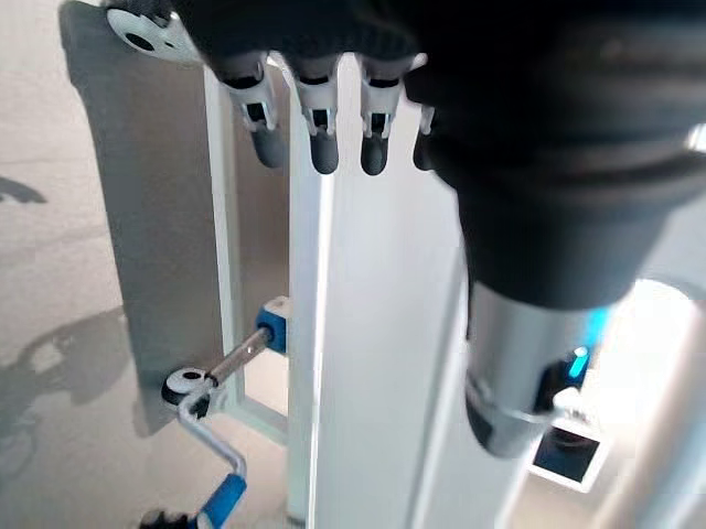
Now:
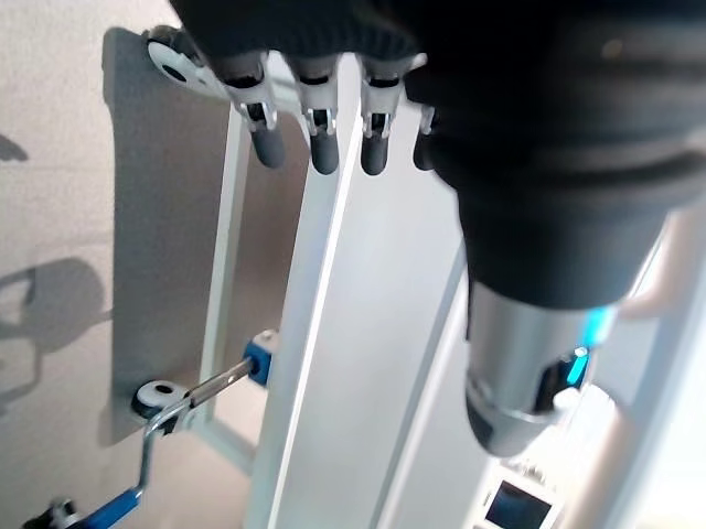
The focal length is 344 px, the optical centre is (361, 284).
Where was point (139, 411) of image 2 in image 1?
[170, 399]
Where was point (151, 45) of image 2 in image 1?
[110, 14]
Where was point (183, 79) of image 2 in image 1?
[149, 47]
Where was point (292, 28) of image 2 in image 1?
on the gripper
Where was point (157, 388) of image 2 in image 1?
[185, 375]
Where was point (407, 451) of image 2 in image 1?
[444, 395]
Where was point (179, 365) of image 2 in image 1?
[201, 348]
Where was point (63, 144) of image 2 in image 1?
[36, 134]
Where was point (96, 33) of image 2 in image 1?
[50, 9]
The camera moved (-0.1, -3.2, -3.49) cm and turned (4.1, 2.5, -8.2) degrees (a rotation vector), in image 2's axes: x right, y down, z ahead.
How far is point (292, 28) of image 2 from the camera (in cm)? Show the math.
In image 1: it moves with the camera, so can't triangulate
Depth ≈ 6.8 cm
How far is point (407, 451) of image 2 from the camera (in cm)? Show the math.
In image 1: (444, 395)
Lens distortion: small
Corrected for the turn = (444, 395) rotated by (-4.1, -2.5, 8.2) degrees = (412, 432)
Disparity in y = 432 - 451 = -19 px
Pixels from centre = 432 - 284 = 148 px
Depth = (focal length · move down - pixels from centre · move ahead) / disparity = (344 · (-3.2) - 148 · (-3.49)) / (-19) = (-1100.8 - (-516.52)) / (-19) = -584.28 / (-19) = 30.8 cm
